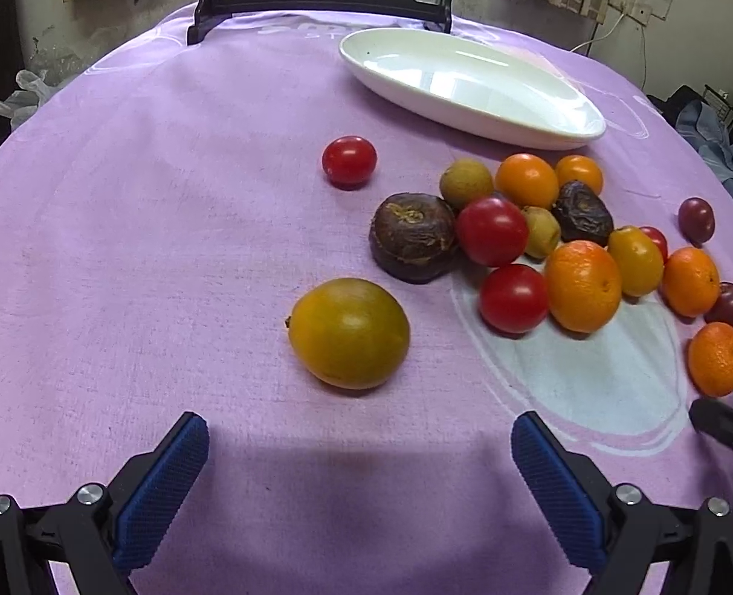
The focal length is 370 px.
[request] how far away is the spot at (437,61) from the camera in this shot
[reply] about 0.349 m
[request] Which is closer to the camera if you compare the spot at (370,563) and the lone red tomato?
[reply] the spot at (370,563)
